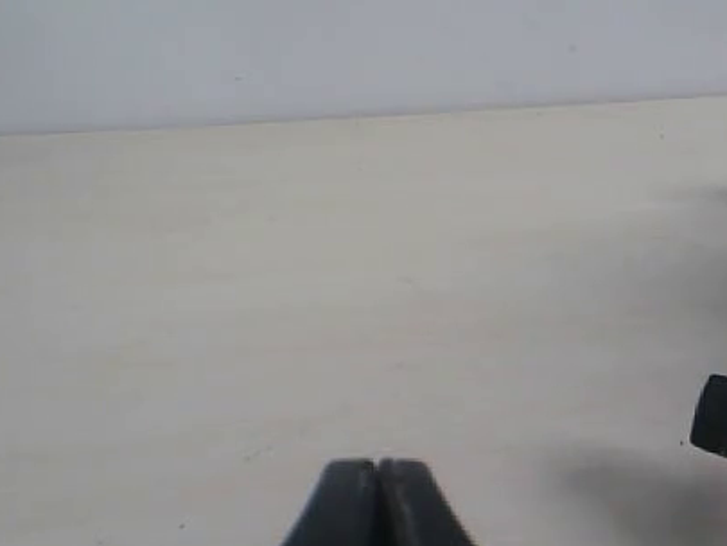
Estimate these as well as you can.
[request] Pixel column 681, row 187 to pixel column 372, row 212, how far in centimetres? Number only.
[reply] 20.1
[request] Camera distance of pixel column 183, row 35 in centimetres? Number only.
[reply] 63.3
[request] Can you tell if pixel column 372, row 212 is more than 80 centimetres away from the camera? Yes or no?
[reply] No
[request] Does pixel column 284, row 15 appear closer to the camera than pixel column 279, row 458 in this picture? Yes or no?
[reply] No
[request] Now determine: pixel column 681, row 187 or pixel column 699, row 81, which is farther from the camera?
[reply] pixel column 699, row 81
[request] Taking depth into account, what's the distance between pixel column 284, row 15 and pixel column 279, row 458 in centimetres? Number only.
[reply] 36.6
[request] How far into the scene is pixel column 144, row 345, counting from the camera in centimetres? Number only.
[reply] 44.6
